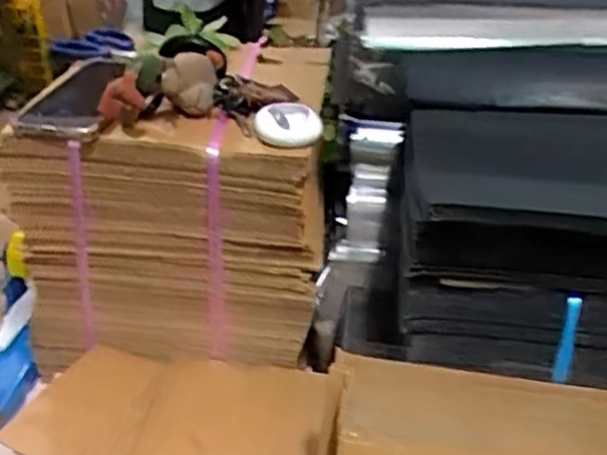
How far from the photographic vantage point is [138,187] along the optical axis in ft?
2.08

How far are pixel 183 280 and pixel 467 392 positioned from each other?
31.3cm

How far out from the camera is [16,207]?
649 millimetres

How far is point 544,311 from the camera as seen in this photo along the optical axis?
0.47m

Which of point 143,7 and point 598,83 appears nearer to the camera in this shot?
point 598,83

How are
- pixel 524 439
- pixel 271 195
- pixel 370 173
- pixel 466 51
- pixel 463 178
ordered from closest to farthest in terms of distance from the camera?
1. pixel 524 439
2. pixel 463 178
3. pixel 466 51
4. pixel 271 195
5. pixel 370 173

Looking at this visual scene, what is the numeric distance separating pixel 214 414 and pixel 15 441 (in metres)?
0.17

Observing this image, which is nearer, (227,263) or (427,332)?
(427,332)

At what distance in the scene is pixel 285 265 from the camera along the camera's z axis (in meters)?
0.67

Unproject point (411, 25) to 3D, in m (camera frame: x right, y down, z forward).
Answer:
(0.084, -0.158, 0.539)

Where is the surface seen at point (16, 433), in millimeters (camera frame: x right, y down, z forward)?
(-247, 178, 584)

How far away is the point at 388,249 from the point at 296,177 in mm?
154

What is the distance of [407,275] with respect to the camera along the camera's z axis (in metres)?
0.47

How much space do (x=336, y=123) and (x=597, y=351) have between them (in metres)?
0.33

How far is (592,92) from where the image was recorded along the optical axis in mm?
593

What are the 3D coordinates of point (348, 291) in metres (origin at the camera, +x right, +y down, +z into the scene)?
(0.047, 0.066, 0.715)

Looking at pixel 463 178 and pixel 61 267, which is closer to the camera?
pixel 463 178

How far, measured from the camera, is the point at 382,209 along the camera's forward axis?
71.2cm

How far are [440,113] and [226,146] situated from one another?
192 millimetres

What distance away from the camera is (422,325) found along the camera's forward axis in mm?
484

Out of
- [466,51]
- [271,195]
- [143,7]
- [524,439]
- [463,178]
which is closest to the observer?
[524,439]

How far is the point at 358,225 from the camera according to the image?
72.3 centimetres

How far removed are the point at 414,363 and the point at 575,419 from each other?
109mm
